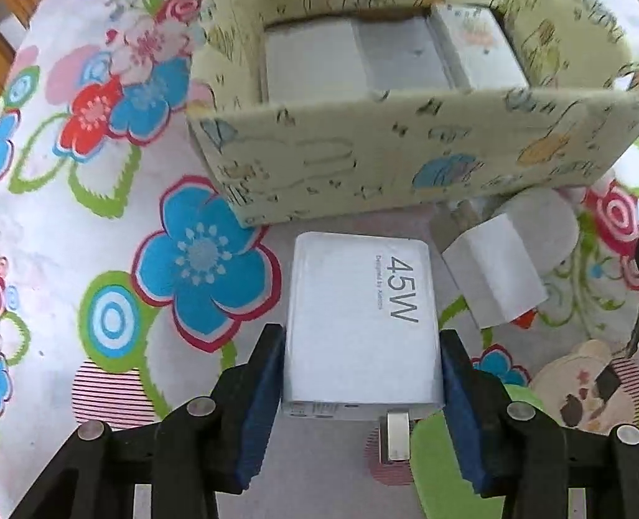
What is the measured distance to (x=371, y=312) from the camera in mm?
108

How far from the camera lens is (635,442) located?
52 mm

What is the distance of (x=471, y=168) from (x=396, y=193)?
0.037 m

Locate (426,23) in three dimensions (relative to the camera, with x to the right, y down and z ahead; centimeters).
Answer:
(7.2, -16.6, 22.4)

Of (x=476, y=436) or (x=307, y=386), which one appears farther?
(x=307, y=386)

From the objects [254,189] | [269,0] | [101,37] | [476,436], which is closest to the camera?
[476,436]

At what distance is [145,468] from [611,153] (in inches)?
8.42

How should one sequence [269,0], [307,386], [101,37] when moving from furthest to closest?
[101,37], [269,0], [307,386]

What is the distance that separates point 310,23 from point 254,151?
0.526 ft

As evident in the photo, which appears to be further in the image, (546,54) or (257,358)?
(546,54)

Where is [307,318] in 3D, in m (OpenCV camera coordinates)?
(-0.003, 0.017, 0.107)

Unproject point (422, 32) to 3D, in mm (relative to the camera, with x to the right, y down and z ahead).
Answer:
(69, -157, 224)

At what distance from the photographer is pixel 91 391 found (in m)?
0.182

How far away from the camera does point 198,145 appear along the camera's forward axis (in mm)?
121

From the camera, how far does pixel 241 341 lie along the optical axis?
18.7cm

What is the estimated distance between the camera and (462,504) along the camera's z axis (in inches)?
5.92

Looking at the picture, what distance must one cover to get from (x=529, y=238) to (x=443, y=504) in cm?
14.3

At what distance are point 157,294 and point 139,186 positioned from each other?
0.221 feet

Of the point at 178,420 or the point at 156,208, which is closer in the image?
the point at 178,420

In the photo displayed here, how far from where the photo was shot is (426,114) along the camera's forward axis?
10.9 centimetres

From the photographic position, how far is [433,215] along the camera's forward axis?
0.198 m

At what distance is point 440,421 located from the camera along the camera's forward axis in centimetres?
16.4

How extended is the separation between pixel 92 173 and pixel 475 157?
225 millimetres
